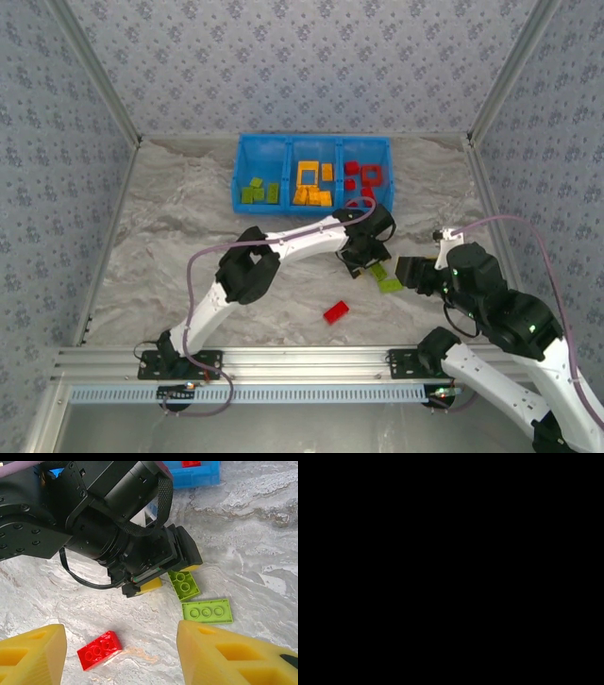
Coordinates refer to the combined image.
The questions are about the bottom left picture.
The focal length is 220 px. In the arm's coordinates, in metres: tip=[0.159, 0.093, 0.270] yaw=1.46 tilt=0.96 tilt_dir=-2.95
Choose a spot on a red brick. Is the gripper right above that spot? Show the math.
Red brick: pixel (99, 648)
Where the gripper would land: (194, 648)
Offset right in the picture ≈ -0.136 m
Offset up in the picture ≈ 0.004 m
Picture right, in the arm's axes = (cos(yaw), sin(yaw)) = (cos(1.46), sin(1.46)) = (0.111, 0.994)
Picture up, in the arm's axes = (-sin(yaw), cos(yaw)) = (-0.994, 0.111)
Move = offset right × picture right + offset up × picture up = -0.136 × (0.111, 0.994) + 0.004 × (-0.994, 0.111) = (-0.019, -0.135) m
Target = tip + move = (0.159, 0.093) + (-0.019, -0.135) = (0.140, -0.042) m
Distance to move = √((-0.019)² + (-0.135)²) = 0.136 m
Lined up (within 0.02 m)? 0.136 ≥ 0.02, so no
